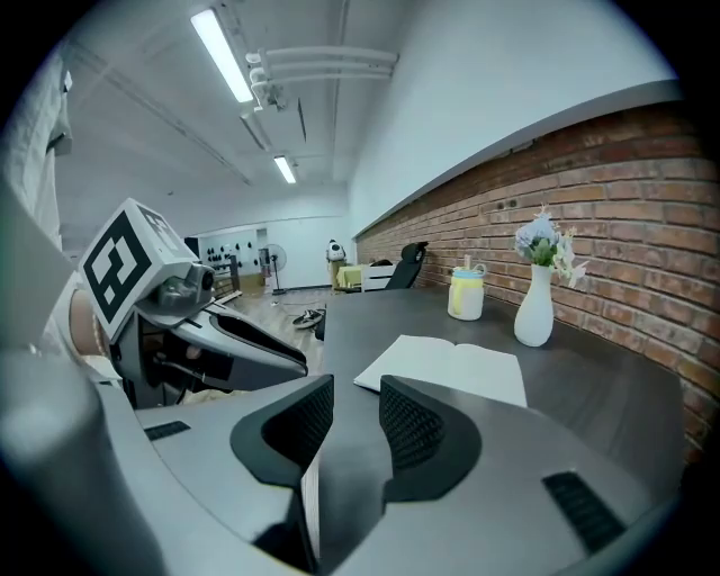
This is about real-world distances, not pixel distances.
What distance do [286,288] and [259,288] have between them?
0.909m

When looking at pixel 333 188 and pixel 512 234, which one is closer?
pixel 512 234

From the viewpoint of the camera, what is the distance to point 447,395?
71 millimetres

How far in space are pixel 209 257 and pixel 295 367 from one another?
6.351 m

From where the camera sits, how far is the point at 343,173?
3871 millimetres

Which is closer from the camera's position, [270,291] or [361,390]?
[361,390]

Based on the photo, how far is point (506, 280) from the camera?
638 millimetres

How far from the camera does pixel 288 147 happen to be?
2.527 meters

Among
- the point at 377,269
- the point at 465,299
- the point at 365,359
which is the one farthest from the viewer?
the point at 377,269

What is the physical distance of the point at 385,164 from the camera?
1589mm

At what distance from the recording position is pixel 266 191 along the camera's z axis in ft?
13.428

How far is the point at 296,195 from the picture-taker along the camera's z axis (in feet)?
13.983

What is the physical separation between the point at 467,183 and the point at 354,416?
45.42 inches

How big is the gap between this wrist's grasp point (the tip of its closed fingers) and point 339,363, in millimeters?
275

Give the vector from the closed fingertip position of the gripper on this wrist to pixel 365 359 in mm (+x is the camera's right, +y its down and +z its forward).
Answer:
(23, 103, 260)

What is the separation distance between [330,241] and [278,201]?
1.883 metres

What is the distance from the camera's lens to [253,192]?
4030 mm

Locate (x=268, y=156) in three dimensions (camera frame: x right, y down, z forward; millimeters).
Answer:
(-1920, -2864, 2848)

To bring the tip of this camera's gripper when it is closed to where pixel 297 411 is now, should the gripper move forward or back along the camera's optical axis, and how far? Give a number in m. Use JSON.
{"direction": "back", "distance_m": 0.040}

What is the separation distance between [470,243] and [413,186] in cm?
63.8

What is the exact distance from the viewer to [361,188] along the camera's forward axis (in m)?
2.812

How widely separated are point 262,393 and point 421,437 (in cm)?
8.0

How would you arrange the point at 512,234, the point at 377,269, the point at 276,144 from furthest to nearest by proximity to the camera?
the point at 276,144, the point at 377,269, the point at 512,234

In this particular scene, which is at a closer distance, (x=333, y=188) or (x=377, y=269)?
(x=377, y=269)

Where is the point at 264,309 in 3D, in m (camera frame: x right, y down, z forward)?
(-1.876, 0.402, 3.180)

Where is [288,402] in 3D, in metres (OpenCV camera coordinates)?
(-0.031, 0.051, 0.066)

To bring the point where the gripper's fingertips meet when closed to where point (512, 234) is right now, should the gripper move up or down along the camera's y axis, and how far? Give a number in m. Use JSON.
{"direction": "up", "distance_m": 0.299}
